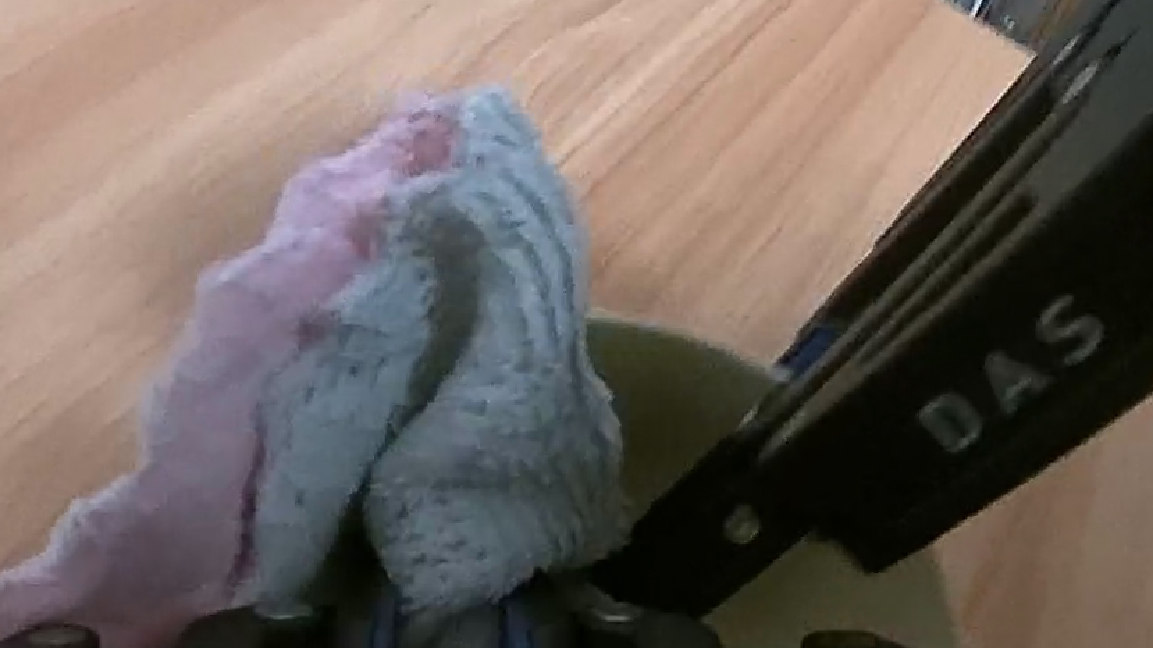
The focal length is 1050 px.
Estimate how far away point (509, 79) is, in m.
0.333
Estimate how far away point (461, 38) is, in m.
0.342
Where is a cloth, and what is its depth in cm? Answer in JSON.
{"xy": [384, 371], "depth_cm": 11.1}
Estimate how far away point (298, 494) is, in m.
0.109
